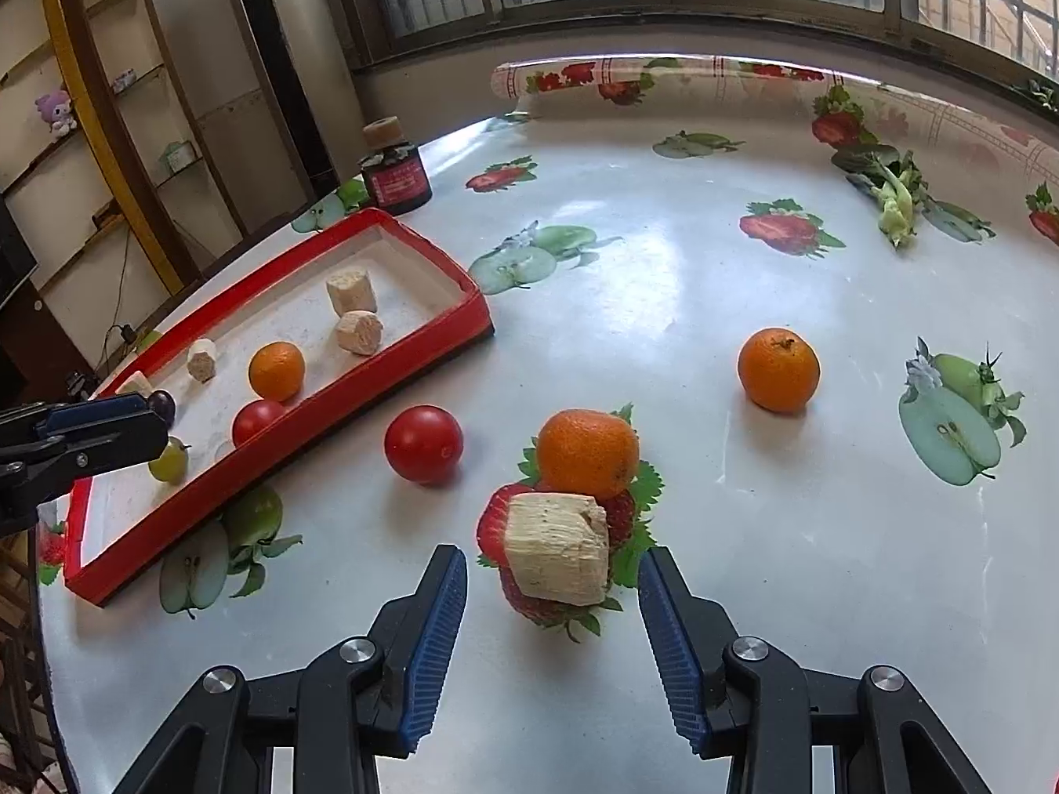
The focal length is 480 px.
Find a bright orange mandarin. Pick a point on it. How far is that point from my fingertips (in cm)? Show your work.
Where the fingertips would meet: pixel (552, 567), depth ≈ 12.9 cm
Bright orange mandarin: pixel (588, 451), depth ≈ 15.8 cm
Forward = object depth − fingertip depth = 15.8 − 12.9 = 2.9 cm
Right of the fingertips ≈ 1.2 cm
Down from the fingertips ≈ -3.1 cm
Total distance = √(forward² + right² + down²) = √(2.9² + 1.2² + (-3.1)²) = 4.4 cm
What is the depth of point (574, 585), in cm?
13.9
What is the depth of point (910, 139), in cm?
33.0
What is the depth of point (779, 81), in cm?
37.7
